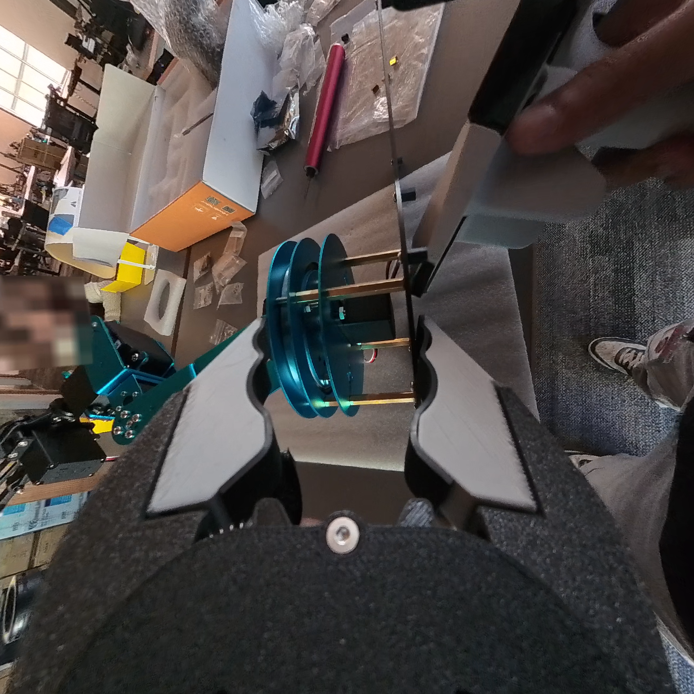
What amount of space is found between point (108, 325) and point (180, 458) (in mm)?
226

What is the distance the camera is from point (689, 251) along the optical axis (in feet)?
3.005

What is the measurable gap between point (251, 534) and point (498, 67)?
156 millimetres

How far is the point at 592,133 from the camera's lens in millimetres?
105

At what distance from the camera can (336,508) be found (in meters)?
0.289

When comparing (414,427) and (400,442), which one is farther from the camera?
(400,442)

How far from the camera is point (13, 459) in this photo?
0.234 m

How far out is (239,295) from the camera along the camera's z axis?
0.449 meters

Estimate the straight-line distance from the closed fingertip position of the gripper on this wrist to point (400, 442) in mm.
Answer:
149

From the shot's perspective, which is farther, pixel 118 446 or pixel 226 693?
pixel 118 446

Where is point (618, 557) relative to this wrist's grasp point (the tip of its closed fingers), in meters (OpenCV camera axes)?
(0.049, 0.052, -0.100)

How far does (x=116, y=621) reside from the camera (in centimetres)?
4.2

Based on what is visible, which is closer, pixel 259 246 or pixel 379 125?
pixel 379 125

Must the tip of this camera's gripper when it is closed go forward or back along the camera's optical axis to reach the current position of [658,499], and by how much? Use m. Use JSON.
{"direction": "forward", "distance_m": 0.143}

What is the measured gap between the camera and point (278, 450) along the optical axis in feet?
0.268

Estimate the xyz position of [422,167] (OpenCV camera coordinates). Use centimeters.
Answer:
(7.3, -17.5, 28.4)

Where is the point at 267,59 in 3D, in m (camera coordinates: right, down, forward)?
(-0.127, -0.462, 0.467)

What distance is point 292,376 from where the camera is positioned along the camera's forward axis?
15.3 centimetres

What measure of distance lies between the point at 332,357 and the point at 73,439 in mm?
256

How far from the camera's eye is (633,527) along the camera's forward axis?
0.324 meters

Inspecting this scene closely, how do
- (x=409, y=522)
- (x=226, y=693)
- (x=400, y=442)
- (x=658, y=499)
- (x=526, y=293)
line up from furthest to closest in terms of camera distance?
1. (x=658, y=499)
2. (x=400, y=442)
3. (x=526, y=293)
4. (x=409, y=522)
5. (x=226, y=693)

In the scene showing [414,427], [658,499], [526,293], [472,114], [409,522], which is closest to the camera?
[409,522]

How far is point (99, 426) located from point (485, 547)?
32.0 centimetres

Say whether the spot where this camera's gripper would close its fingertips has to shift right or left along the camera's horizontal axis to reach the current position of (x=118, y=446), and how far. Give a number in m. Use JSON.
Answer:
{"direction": "left", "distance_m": 0.569}

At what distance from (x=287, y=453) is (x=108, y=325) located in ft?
0.669

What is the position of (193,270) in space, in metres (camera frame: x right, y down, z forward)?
(-0.293, -0.146, 0.557)

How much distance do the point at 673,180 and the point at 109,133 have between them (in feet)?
3.514
